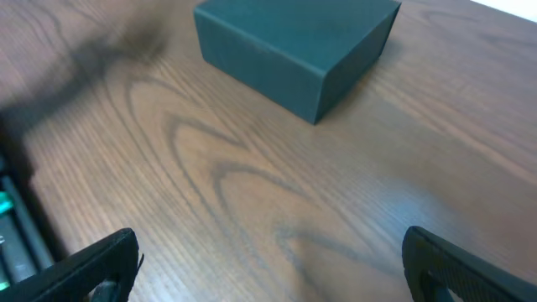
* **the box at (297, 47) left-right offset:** Right 3 centimeters
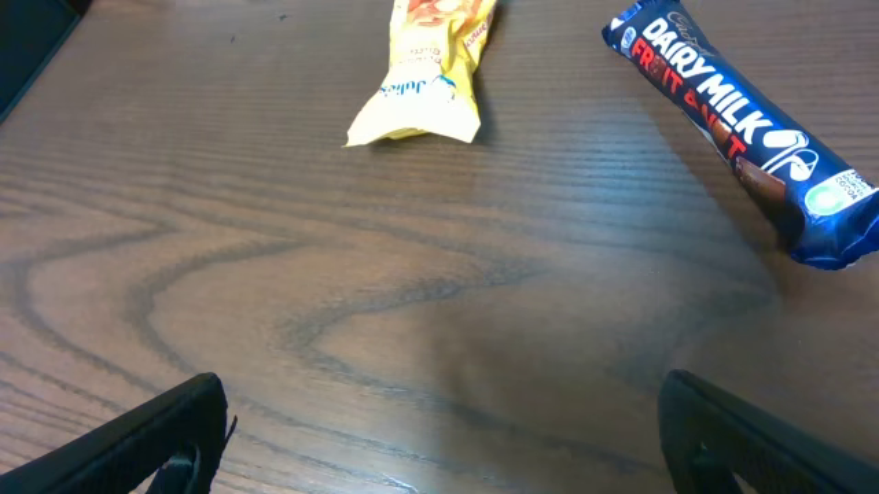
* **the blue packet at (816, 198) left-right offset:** Right 13 centimeters
